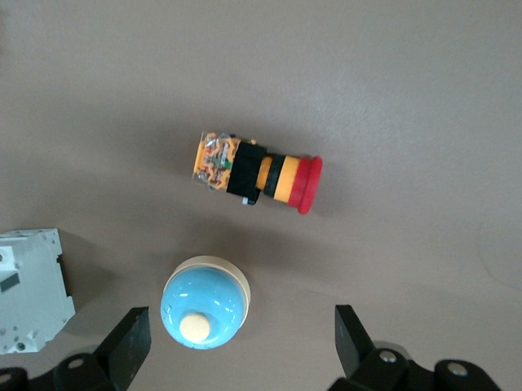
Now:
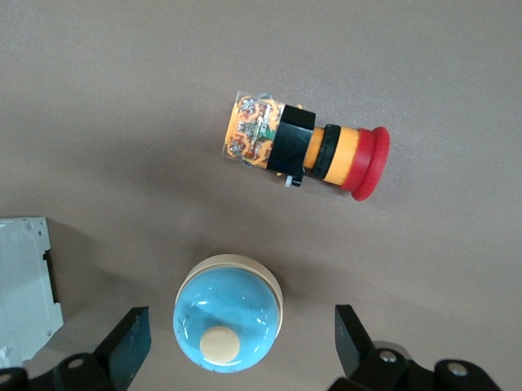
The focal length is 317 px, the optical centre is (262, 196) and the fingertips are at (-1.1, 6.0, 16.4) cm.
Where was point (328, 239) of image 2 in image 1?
[281, 242]
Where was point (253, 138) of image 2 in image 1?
[215, 168]
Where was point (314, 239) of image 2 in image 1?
[270, 242]
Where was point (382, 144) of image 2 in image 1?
[315, 171]
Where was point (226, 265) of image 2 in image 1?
[201, 265]
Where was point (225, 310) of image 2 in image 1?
[200, 300]
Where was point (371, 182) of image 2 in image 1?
[308, 201]
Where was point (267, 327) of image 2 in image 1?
[234, 313]
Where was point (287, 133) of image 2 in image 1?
[242, 164]
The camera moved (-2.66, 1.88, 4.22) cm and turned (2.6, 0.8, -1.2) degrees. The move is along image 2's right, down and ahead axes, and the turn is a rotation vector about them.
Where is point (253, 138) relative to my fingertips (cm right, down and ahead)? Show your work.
Same point in image 1: (215, 168)
Lens distortion: small
Without the rotation = (215, 168) rotated by (-2.6, -0.8, 1.2) degrees = (211, 181)
Disparity in y = 181 - 138 = 43 px
Pixels from centre = 181 - 196 = -15 px
Depth = (focal length × move down - pixels from centre × move ahead) / disparity = (317 × 1.88 - (-15) × 4.22) / 43 = (595.96 - (-63.3)) / 43 = 659.26 / 43 = 15.3 cm
Right of the camera = (x - centre x) × depth / focal length = (253 - 262) × 15.3 / 317 = -0.4 cm
Down from the camera = (y - centre y) × depth / focal length = (138 - 196) × 15.3 / 317 = -2.8 cm
From the fingertips = (right, down, depth) - fingertips = (-0.4, -2.8, 15.3) - (-1.1, 6.0, 16.4) = (0.7, -8.8, -1.1) cm
Between the fingers? no
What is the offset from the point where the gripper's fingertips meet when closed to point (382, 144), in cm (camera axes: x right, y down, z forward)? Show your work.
Same point in image 1: (315, 171)
Lens distortion: small
Without the rotation = (315, 171) rotated by (-2.6, -0.8, 1.2) degrees = (311, 187)
Disparity in x = 311 - 382 = -71 px
Pixels from centre = 311 - 262 = 49 px
Depth = (focal length × move right - pixels from centre × move ahead) / disparity = (317 × (-2.66) - 49 × 4.22) / (-71) = (-843.22 - 206.78) / (-71) = -1050 / (-71) = 14.8 cm
Right of the camera = (x - centre x) × depth / focal length = (382 - 262) × 14.8 / 317 = 5.6 cm
Down from the camera = (y - centre y) × depth / focal length = (144 - 196) × 14.8 / 317 = -2.4 cm
From the fingertips = (right, down, depth) - fingertips = (5.6, -2.4, 14.8) - (-1.1, 6.0, 16.4) = (6.7, -8.4, -1.6) cm
Between the fingers? no
